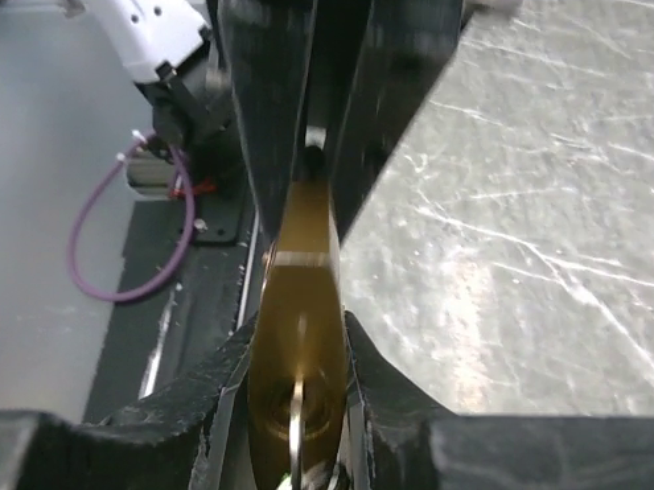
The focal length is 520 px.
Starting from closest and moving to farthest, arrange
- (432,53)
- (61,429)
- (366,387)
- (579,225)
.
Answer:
1. (61,429)
2. (366,387)
3. (432,53)
4. (579,225)

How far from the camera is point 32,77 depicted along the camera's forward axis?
2.126ft

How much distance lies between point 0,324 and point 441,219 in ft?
1.41

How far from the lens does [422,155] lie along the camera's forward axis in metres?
0.53

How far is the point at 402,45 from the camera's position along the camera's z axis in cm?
11.8

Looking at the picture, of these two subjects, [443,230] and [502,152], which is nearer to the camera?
[443,230]

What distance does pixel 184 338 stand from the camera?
0.46 meters

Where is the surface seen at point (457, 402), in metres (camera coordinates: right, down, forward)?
(0.104, 0.125, 0.411)

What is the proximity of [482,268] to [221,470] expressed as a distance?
1.400 ft

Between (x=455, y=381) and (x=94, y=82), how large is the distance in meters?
0.54

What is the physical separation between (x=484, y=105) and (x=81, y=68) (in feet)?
1.59

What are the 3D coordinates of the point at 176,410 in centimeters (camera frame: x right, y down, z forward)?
(-2.3, 2.5, 7.8)

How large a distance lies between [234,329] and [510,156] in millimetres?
316

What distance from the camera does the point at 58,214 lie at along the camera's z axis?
53.9cm

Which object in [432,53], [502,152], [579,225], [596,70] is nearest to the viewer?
[432,53]

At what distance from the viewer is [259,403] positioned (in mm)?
93

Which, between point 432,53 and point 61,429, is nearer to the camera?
point 61,429

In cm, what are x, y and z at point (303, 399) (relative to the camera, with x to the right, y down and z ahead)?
(-0.4, 2.8, 9.3)

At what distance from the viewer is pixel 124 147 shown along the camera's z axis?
57.3cm

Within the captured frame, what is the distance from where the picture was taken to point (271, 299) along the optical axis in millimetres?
89

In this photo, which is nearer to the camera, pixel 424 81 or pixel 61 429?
pixel 61 429

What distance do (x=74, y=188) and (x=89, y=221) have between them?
5.1 cm

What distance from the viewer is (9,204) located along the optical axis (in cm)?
55.3
